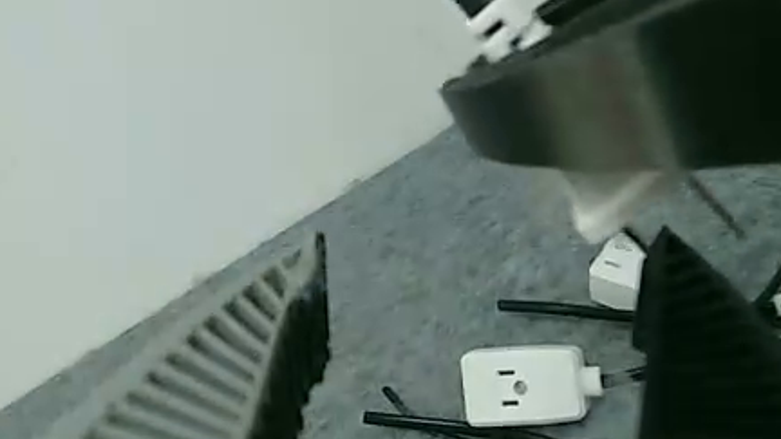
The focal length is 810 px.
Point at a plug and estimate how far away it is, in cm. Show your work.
Position in the image: (543, 383)
Edges: (464, 389), (601, 382)
Span in the image = sqrt((601 - 464)**2 + (389 - 382)**2) = 137 px
True span ~ 5.6 cm
Depth = focal length * true span / span in the image = 810 * 5.6 / 137 = 33.1 cm
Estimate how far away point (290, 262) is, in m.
0.113
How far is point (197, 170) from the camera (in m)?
0.513
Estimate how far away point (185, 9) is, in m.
0.486
